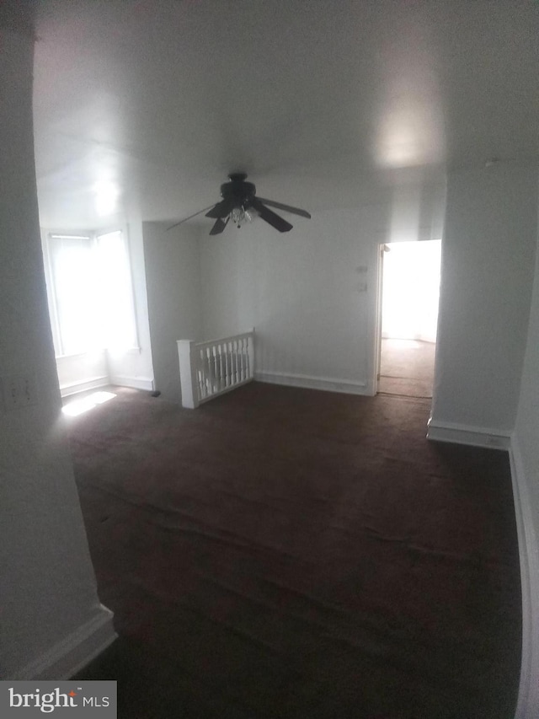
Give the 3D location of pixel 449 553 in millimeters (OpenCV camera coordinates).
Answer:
(1016, 1094, 2025)

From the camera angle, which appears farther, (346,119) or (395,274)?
(395,274)

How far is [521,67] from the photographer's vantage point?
149 cm

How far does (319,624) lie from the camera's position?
1.62 meters

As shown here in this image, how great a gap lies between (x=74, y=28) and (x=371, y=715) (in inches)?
102

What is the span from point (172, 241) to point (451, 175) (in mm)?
3878

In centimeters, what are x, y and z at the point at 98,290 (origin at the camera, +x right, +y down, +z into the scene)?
(-277, -111, 579)

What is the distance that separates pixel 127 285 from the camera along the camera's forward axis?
540cm

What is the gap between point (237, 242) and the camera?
547 cm

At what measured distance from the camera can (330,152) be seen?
2479 mm

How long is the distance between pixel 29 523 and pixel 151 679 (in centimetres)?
78

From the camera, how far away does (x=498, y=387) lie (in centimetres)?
310

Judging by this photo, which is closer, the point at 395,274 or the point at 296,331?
the point at 296,331

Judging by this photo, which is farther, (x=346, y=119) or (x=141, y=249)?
(x=141, y=249)

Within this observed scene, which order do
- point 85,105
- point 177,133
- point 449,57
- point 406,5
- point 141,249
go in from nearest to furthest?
1. point 406,5
2. point 449,57
3. point 85,105
4. point 177,133
5. point 141,249

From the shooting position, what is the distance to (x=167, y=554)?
207 cm

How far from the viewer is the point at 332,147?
2.36m

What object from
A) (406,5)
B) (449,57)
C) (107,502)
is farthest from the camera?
(107,502)

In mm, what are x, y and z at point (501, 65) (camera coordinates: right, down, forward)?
(955, -1210, 1476)

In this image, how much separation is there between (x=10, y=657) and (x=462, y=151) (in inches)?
140

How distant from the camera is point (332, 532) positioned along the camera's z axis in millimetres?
2230

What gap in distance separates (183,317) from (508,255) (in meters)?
4.37

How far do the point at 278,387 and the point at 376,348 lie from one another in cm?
152
